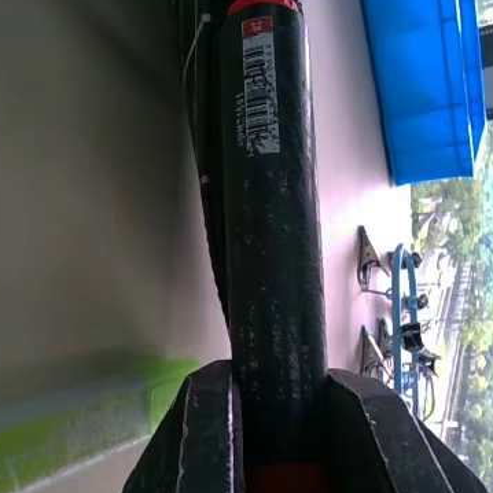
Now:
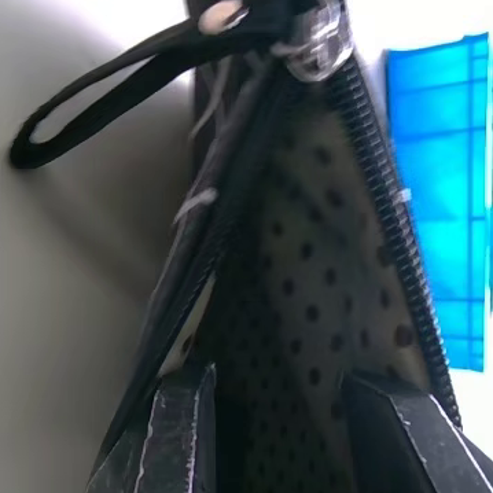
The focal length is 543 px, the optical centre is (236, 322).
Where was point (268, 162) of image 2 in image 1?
out of view
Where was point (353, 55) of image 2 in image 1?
out of view
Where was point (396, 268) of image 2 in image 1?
moved
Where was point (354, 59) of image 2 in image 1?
out of view
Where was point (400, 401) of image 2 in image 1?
on the gripper
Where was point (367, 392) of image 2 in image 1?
on the gripper
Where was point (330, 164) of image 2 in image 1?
out of view
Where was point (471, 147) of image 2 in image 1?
out of view
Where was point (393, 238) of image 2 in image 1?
moved
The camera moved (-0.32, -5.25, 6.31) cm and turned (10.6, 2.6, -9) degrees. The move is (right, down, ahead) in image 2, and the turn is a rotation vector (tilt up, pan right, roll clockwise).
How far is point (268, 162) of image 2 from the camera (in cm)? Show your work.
Same point in image 1: out of view, so can't triangulate
Estimated depth ≈ 8.8 cm
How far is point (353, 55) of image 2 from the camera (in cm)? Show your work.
Same point in image 1: out of view, so can't triangulate
Estimated depth ≈ 7.7 cm
